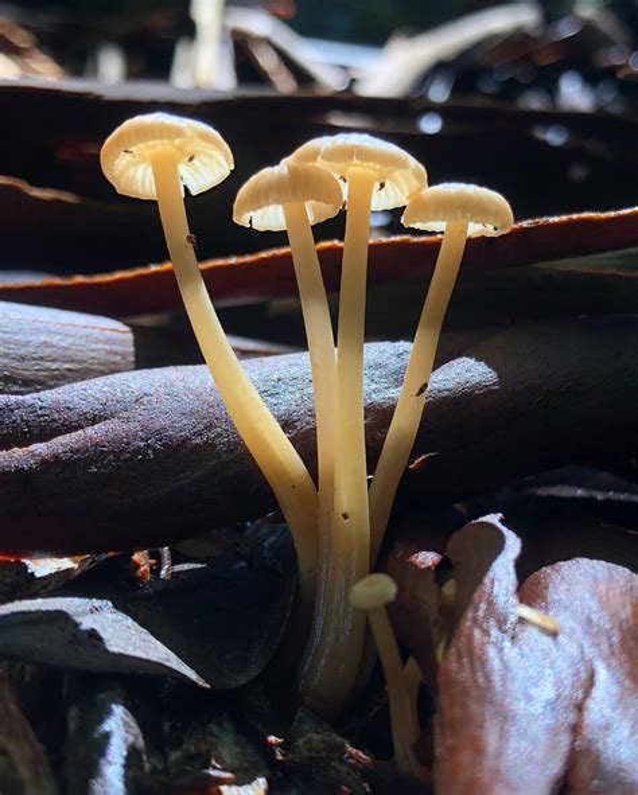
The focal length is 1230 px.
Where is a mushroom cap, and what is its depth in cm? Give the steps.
Location: (368, 158)
Opposite edges: (303, 144), (426, 186)
Span in pixels = sqrt((426 - 303)^2 + (186 - 144)^2) = 130 px
Physical span ≈ 1.4 cm
Distance = focal length * physical span / span in pixels = 1230 * 1.4 / 130 = 13.2 cm
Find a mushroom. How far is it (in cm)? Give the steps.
Location: (349, 545)
Opposite edges: (333, 710), (365, 137)
Span in pixels = sqrt((365 - 333)^2 + (710 - 137)^2) = 574 px
Physical span ≈ 6.5 cm
Distance = focal length * physical span / span in pixels = 1230 * 6.5 / 574 = 13.9 cm
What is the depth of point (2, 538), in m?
0.14
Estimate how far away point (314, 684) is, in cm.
13.8
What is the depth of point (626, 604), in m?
0.13
